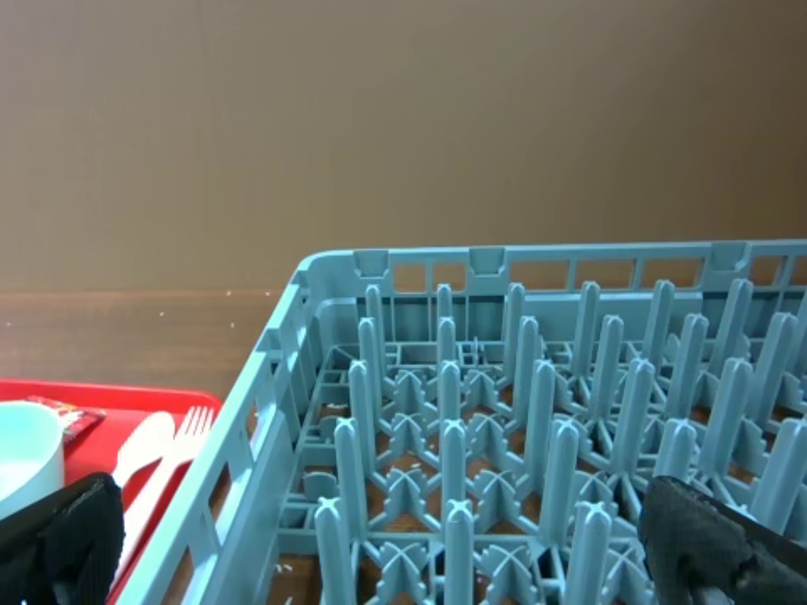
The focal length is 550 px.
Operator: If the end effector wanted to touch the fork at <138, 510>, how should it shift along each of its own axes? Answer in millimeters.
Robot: left 148, then down 180, then forward 173
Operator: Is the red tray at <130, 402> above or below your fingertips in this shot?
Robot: above
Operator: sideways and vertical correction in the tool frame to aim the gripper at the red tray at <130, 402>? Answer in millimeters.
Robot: left 204, then down 184
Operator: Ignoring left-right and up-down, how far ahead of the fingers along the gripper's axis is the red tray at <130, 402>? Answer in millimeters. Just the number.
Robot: 290
